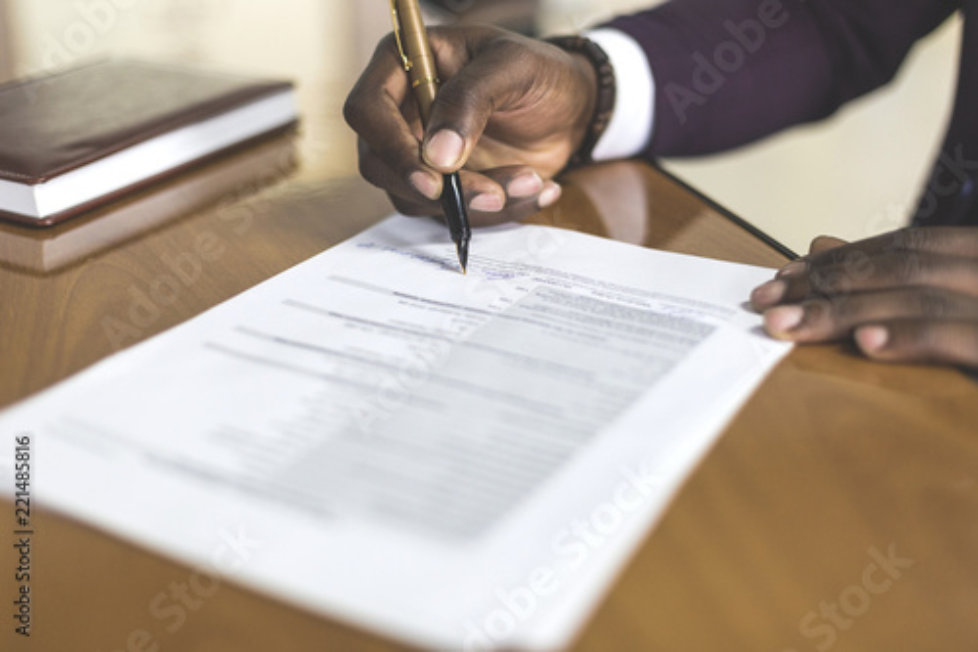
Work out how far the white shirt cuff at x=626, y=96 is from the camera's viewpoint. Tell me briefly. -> From the viewpoint of this photo, the white shirt cuff at x=626, y=96 is 84.7 cm away.
